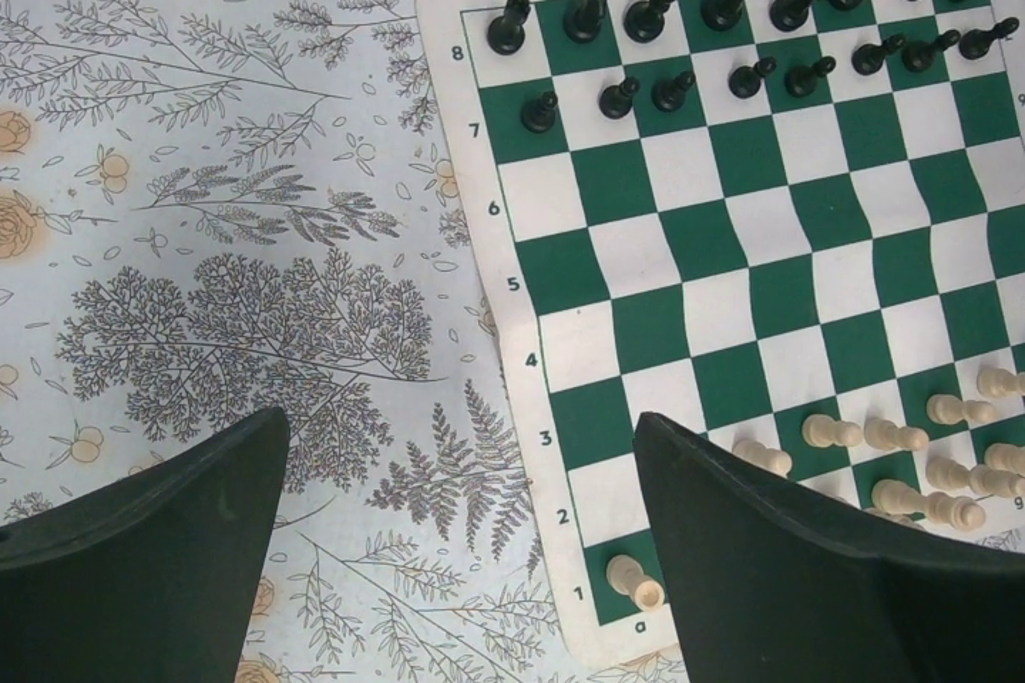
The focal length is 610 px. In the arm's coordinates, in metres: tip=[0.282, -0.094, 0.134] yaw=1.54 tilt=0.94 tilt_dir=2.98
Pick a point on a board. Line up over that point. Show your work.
Board: at (765, 259)
Where the gripper would land: (418, 406)
Error right in the image ≈ 0.173 m
Error up in the image ≈ 0.071 m
Image right, in the arm's axes = (cos(yaw), sin(yaw)) = (cos(1.54), sin(1.54)) = (0.031, 1.000)
Image up, in the arm's axes = (-sin(yaw), cos(yaw)) = (-1.000, 0.031)
Move = error right × image right + error up × image up = 0.173 × (0.031, 1.000) + 0.071 × (-1.000, 0.031) = (-0.066, 0.175) m
Target = tip + move = (0.282, -0.094) + (-0.066, 0.175) = (0.216, 0.081) m
Distance to move = √((-0.066)² + 0.175²) = 0.187 m
Lined up to begin with (within 0.02 m)? 0.187 ≥ 0.02, so no
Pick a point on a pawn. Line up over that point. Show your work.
Pawn: at (823, 430)
Where the gripper would land: (418, 406)
Error right in the image ≈ 0.196 m
Error up in the image ≈ -0.014 m
Image right, in the arm's axes = (cos(yaw), sin(yaw)) = (cos(1.54), sin(1.54)) = (0.031, 1.000)
Image up, in the arm's axes = (-sin(yaw), cos(yaw)) = (-1.000, 0.031)
Move = error right × image right + error up × image up = 0.196 × (0.031, 1.000) + (-0.014) × (-1.000, 0.031) = (0.020, 0.196) m
Target = tip + move = (0.282, -0.094) + (0.020, 0.196) = (0.302, 0.102) m
Distance to move = √(0.020² + 0.196²) = 0.197 m
Lined up to begin with (within 0.02 m)? 0.197 ≥ 0.02, so no
